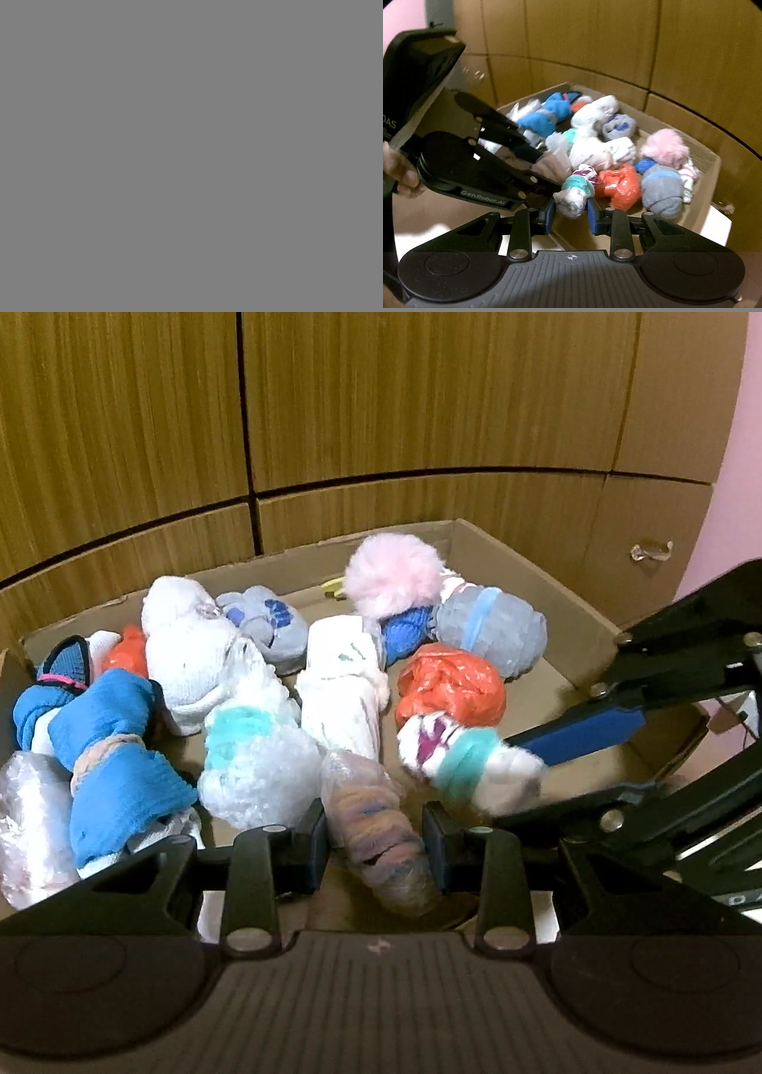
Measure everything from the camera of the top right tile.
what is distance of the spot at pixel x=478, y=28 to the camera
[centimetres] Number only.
48.6

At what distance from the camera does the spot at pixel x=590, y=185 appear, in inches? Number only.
5.6

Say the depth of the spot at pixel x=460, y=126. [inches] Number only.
4.7

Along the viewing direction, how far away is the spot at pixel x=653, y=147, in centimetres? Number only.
20.1

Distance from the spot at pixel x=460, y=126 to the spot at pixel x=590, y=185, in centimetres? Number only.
11.6

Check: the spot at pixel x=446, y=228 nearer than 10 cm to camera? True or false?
false

